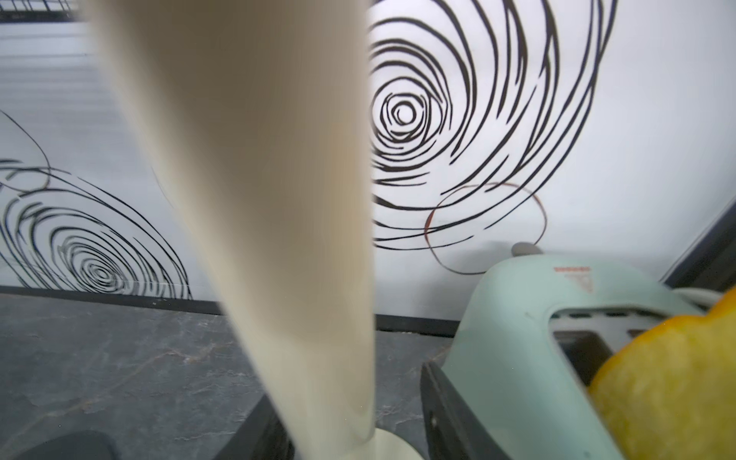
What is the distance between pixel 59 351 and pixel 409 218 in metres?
0.46

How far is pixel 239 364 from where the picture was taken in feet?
0.99

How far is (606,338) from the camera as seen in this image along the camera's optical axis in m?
0.14

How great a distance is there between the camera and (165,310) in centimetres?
36.6

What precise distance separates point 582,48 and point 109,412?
526mm

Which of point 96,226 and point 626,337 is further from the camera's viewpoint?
point 96,226

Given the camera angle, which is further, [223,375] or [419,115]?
[223,375]

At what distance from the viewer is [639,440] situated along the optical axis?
105 millimetres

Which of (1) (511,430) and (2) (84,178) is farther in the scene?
(2) (84,178)

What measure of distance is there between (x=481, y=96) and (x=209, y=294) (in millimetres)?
432

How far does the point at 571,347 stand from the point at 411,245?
0.577 feet

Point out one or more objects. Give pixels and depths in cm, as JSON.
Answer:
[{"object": "mint toaster", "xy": [517, 319], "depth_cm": 14.3}]

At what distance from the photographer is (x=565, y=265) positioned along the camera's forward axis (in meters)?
0.17

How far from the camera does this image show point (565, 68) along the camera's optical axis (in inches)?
7.63

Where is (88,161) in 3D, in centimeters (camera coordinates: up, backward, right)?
(7.4, -30.1, -31.9)

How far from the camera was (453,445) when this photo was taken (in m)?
0.07

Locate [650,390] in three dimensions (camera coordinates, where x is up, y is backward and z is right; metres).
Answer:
(-0.062, -0.105, 0.119)

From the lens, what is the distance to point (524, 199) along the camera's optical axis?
0.26m
